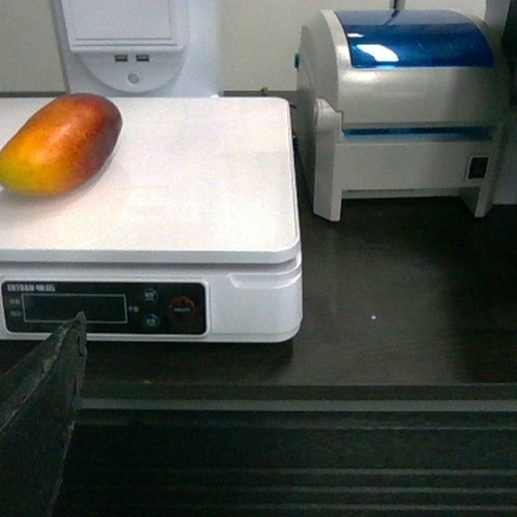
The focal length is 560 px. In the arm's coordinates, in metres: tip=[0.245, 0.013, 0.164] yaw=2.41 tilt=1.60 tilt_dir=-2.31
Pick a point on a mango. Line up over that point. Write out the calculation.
Mango: pixel (59, 145)
Where the gripper would land: below the image
Offset right in the image ~ -0.146 m
Offset up in the image ~ 0.275 m
Image right, in the arm's axes = (cos(yaw), sin(yaw)) = (cos(2.41), sin(2.41)) = (-0.744, 0.668)
Image up, in the arm's axes = (-sin(yaw), cos(yaw)) = (-0.668, -0.744)
Move = offset right * image right + offset up * image up = -0.146 * (-0.744, 0.668) + 0.275 * (-0.668, -0.744) = (-0.075, -0.302) m
Target = tip + move = (0.245, 0.013) + (-0.075, -0.302) = (0.170, -0.289) m
Length of the move = sqrt((-0.075)**2 + (-0.302)**2) = 0.311 m
Lined up before moving (within 0.02 m)? 0.311 >= 0.02, so no
